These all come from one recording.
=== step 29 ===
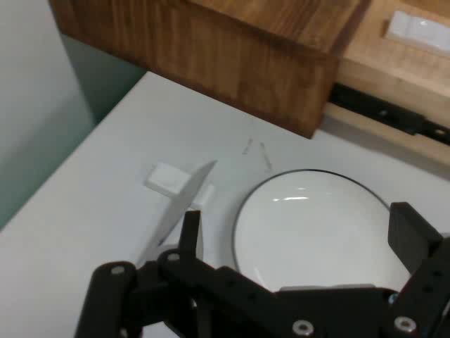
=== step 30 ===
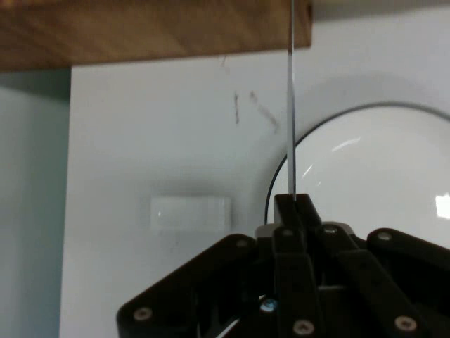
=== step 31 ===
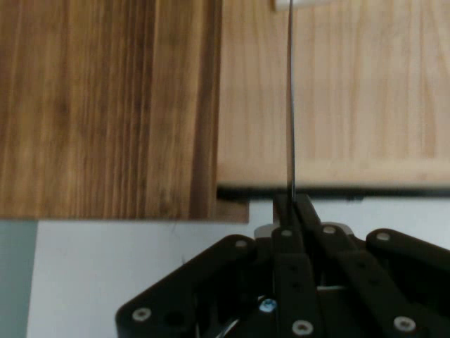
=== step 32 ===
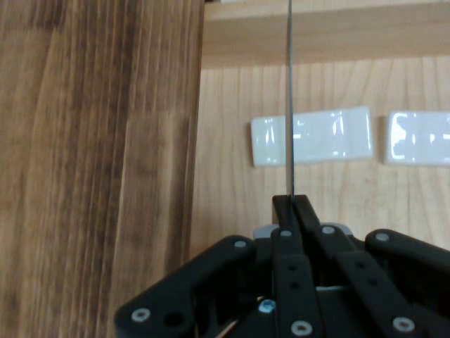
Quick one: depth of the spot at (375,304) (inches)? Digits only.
3.9
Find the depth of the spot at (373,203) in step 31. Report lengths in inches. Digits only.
15.4
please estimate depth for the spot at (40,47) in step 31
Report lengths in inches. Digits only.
13.7
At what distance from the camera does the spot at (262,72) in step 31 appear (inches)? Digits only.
16.1
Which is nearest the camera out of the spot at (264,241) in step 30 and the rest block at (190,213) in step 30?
spot at (264,241) in step 30
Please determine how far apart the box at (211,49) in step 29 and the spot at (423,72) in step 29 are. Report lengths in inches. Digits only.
11.7
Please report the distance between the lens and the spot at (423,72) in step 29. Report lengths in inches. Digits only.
23.0
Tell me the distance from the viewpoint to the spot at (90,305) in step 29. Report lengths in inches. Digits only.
4.4
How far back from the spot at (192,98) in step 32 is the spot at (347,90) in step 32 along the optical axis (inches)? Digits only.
3.3
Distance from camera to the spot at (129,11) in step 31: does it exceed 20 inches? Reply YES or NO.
NO
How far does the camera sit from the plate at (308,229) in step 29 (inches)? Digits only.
18.5
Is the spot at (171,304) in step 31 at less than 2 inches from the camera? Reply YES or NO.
NO
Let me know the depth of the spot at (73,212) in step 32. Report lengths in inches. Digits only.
12.0
